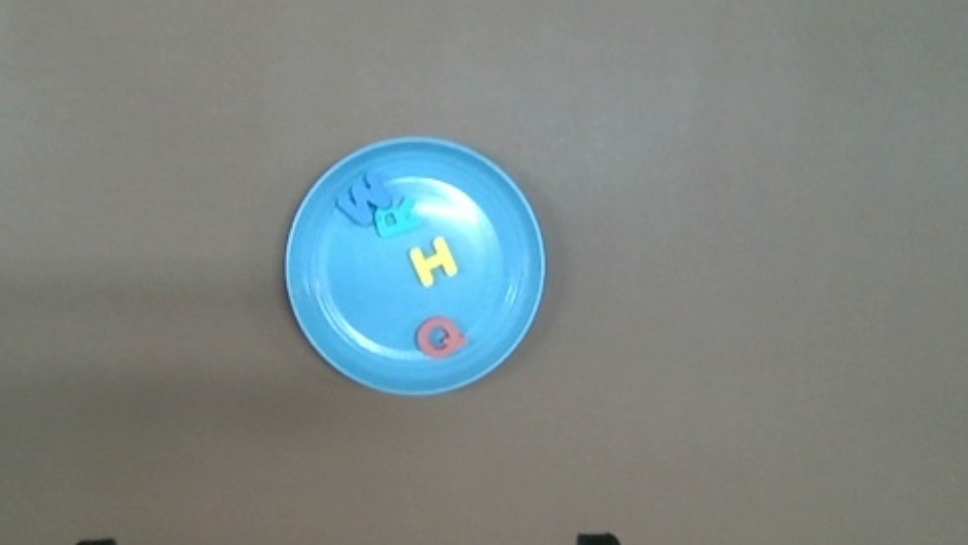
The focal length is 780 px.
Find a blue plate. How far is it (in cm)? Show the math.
Position in the image: (417, 245)
Endpoints: (287, 266), (544, 266)
Size in the image = 544 - 287 = 257 px
Physical size ≈ 19.7 cm
Distance from the camera = focal length · physical size / size in the image = 780 · 19.7 / 257 = 59.8 cm
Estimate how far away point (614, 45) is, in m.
0.600
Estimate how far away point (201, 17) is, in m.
0.602
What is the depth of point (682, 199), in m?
0.609
